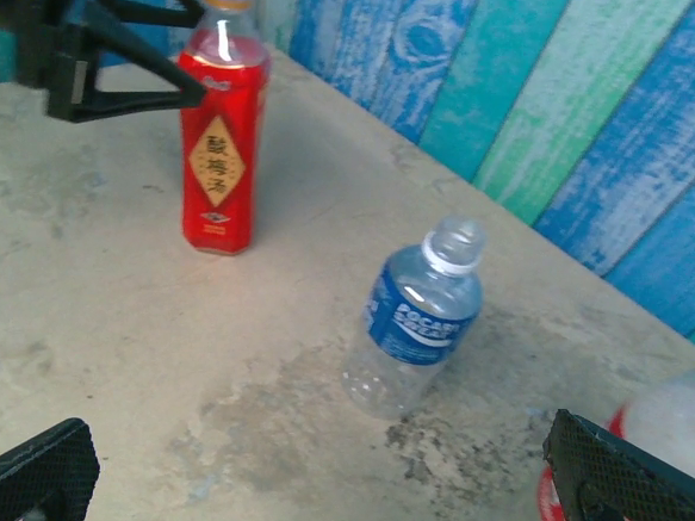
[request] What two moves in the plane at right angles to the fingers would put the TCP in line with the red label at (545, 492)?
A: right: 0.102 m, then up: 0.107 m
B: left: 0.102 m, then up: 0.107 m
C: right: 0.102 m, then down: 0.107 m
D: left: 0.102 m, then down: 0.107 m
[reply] C
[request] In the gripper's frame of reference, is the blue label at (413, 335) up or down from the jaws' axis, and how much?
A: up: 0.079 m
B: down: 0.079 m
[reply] B
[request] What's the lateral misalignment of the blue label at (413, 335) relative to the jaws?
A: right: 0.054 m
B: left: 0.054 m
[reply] A
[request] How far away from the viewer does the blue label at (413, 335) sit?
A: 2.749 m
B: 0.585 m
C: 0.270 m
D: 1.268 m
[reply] C
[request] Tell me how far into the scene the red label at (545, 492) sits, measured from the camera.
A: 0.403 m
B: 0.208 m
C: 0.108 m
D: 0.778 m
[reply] B
